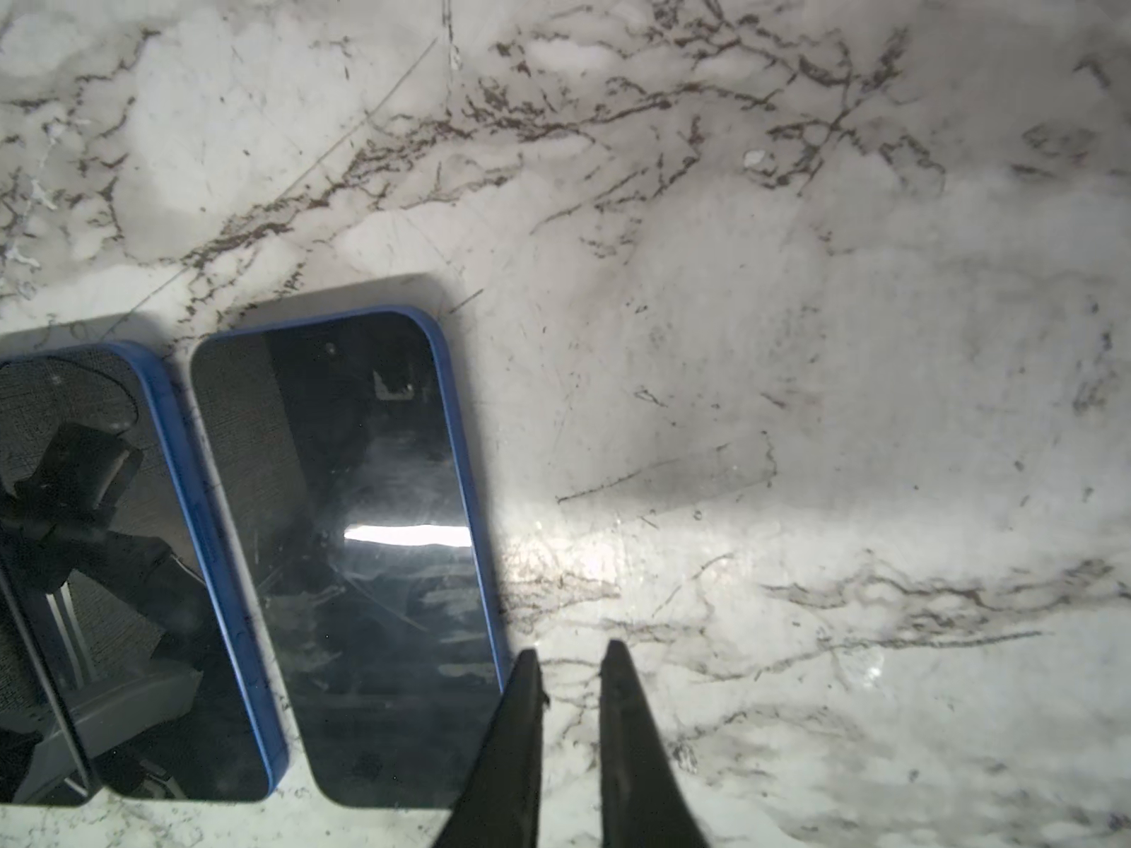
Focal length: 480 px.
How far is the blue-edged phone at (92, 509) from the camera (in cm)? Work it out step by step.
True size ~ 14.5 cm
Edges: (41, 354), (189, 798)
Size in pixels = sqrt((189 - 41)**2 + (798 - 354)**2) = 468 px
Depth = focal length * true size / size in pixels = 480 * 14.5 / 468 = 14.9 cm
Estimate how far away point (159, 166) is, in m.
0.13
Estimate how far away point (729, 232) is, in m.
0.11
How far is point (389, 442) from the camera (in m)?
0.13
